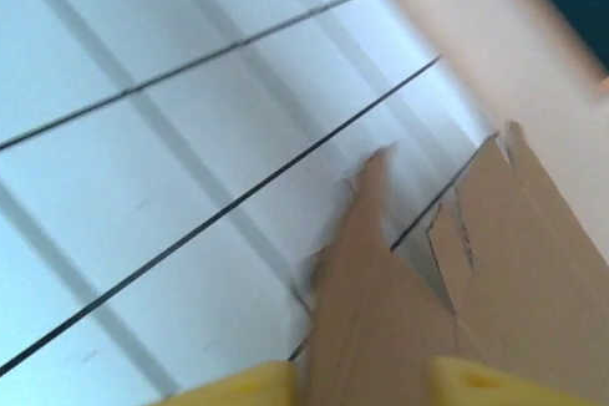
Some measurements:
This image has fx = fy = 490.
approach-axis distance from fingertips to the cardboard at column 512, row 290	24.5 centimetres
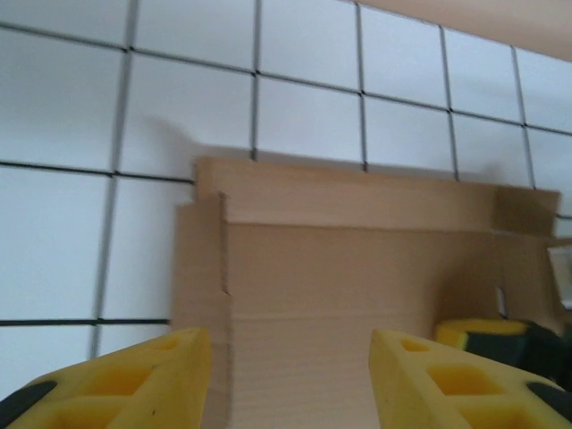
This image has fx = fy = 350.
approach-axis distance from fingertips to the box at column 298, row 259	16.4 centimetres
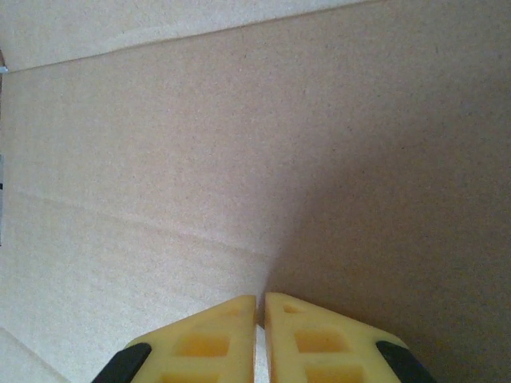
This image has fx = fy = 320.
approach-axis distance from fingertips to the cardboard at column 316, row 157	1.5 centimetres
